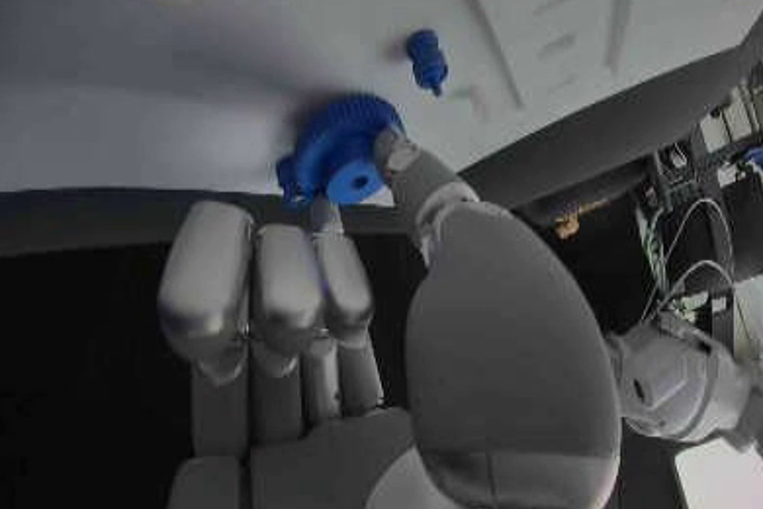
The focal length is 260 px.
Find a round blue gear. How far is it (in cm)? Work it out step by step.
Location: (331, 157)
Opposite edges: (314, 197), (383, 99)
Span in the image = sqrt((383 - 314)**2 + (197 - 99)**2) = 120 px
Actual span ~ 5.5 cm
Distance from the camera = focal length * actual span / span in the image = 260 * 5.5 / 120 = 11.9 cm
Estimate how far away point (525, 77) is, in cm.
11.4
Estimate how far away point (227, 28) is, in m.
0.062
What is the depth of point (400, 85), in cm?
11.4
